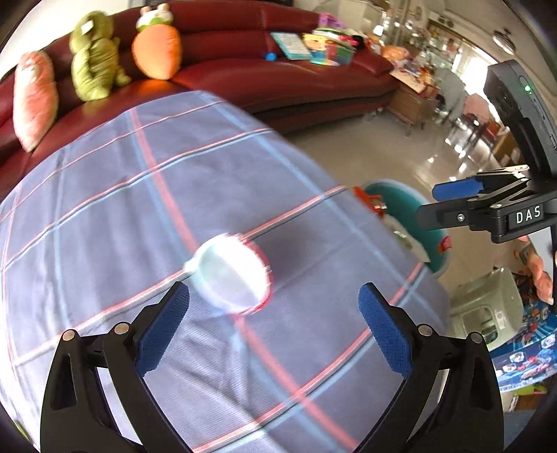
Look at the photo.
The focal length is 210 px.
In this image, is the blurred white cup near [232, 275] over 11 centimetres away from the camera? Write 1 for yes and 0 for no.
1
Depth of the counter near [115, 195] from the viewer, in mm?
220 millimetres
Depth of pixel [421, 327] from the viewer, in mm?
63 millimetres
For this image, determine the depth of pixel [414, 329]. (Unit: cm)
6.3 centimetres
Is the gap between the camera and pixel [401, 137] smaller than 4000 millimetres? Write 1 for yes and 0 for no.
1
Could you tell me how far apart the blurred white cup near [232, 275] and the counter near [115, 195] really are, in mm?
193 millimetres
